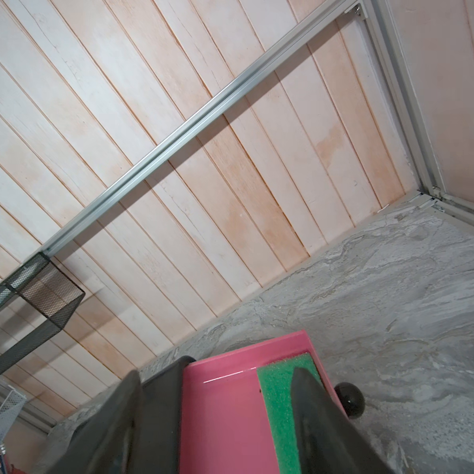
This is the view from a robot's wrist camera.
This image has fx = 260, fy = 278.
how much further does the gripper need to advance to be level with the green sponge at (275, 374)
About 15.4 centimetres

Compute the lateral displacement of the green sponge at (275, 374) from the center of the fingertips.
6.6 centimetres to the right

